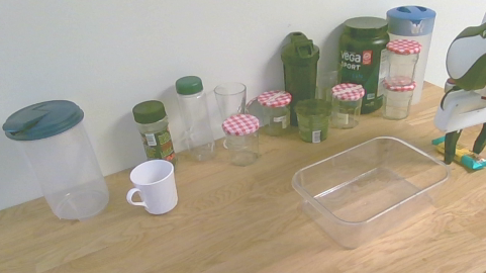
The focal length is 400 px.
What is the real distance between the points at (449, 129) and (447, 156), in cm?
9.3
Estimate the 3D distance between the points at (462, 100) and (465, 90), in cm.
10.8
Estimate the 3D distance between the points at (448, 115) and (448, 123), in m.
0.020
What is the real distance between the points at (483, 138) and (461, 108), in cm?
14.7
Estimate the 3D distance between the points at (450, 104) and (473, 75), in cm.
14.4
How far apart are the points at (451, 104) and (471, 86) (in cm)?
12.2
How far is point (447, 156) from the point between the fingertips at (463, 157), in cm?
5.4
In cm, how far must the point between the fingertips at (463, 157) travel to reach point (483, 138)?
5.7
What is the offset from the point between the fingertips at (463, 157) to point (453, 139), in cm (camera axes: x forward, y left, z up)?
-6.7, 5.4, 3.4
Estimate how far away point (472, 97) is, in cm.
75.3
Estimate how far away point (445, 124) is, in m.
0.772
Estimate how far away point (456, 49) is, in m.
0.630
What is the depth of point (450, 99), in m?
0.752
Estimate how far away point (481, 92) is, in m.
0.743
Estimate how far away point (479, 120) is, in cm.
80.0
